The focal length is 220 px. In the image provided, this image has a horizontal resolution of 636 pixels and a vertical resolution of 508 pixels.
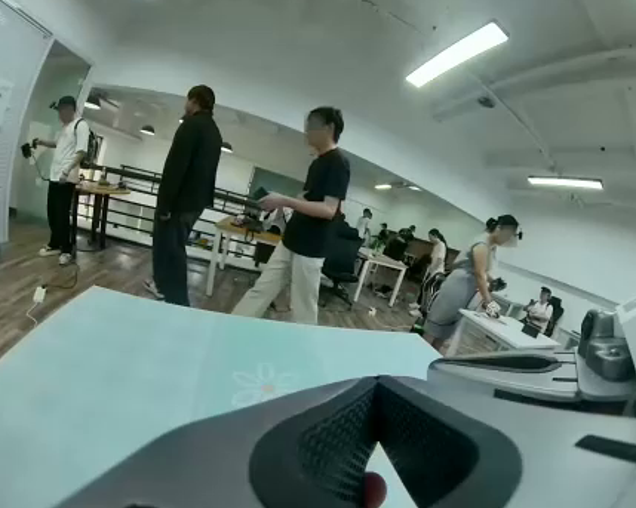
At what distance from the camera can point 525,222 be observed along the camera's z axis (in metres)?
3.414

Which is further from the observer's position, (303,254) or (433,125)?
(433,125)

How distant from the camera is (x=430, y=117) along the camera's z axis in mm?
3119

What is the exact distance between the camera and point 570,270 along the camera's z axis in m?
2.396

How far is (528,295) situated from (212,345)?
503.8 cm

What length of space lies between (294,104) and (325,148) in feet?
6.528

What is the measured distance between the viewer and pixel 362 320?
255.3 cm

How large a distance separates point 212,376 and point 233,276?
2531 mm

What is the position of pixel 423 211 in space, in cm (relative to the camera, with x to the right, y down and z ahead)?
(263.9, -114.8, 525.4)

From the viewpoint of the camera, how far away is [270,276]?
149.4 centimetres

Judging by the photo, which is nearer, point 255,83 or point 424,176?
point 255,83

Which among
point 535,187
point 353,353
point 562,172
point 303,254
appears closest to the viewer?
point 353,353

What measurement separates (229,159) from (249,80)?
165.33 inches

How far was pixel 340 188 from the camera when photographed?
4.083ft

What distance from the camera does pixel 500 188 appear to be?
3712 millimetres

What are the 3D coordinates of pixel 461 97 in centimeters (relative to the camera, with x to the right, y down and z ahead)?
(182.9, -223.5, 233.4)

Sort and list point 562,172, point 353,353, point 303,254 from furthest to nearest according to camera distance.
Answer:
point 562,172
point 303,254
point 353,353

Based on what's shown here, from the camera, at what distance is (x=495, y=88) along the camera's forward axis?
6.021 feet

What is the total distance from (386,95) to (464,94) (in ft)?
3.729

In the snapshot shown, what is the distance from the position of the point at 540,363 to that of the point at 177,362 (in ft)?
1.874

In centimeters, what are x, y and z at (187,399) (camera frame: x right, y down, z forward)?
(-24.2, 24.6, 33.8)

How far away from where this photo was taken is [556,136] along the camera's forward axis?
1.841 m

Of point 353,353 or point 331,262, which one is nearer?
point 353,353
